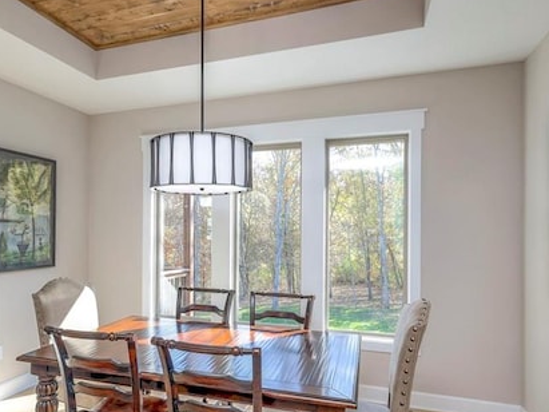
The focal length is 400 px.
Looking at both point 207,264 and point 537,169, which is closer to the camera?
point 537,169

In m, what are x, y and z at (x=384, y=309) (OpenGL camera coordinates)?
(0.89, -0.86, -3.33)

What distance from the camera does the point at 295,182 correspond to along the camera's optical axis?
11.7 ft

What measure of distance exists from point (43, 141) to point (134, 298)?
1.69 metres

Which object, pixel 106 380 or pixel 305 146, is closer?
pixel 106 380

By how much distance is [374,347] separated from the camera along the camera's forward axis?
322 centimetres

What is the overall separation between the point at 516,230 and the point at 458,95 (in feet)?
3.54

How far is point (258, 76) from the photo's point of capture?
10.7 feet

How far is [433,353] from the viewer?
122 inches

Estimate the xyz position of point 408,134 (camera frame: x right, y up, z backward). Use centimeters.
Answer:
(105, 56, -331)

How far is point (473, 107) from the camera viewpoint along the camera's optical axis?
314cm

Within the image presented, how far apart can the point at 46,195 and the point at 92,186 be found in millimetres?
597

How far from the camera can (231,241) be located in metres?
3.66

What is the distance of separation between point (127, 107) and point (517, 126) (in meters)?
3.34

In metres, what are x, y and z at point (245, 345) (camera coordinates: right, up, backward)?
(-0.17, -0.79, -2.22)

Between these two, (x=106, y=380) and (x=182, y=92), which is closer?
(x=106, y=380)

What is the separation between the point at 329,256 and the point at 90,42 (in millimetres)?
2588

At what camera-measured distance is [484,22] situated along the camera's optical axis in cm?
250

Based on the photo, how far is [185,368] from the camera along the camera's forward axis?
6.09ft

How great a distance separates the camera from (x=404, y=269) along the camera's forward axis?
330 centimetres

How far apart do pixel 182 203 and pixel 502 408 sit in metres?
3.12

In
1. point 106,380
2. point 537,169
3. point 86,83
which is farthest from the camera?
point 86,83

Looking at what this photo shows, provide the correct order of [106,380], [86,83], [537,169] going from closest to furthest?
[106,380] → [537,169] → [86,83]
